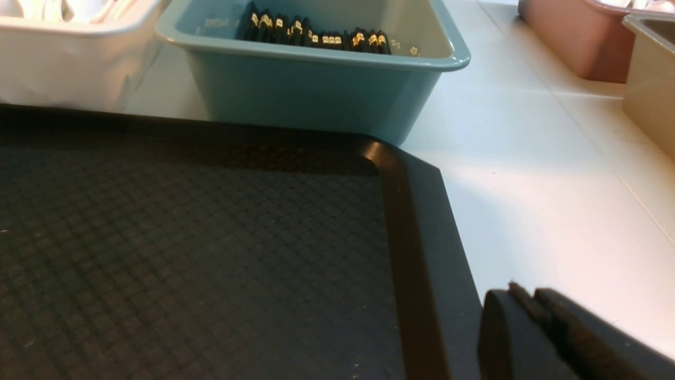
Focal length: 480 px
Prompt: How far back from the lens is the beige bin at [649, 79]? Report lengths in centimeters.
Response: 47 centimetres.

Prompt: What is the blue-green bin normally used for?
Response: Holding and sorting items.

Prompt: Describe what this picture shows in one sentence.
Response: A black tray with a textured base sits on a white surface, with several plastic bins in different colours around it and part of a dark gripper at the lower right.

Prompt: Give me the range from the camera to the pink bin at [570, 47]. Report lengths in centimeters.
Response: 60 centimetres.

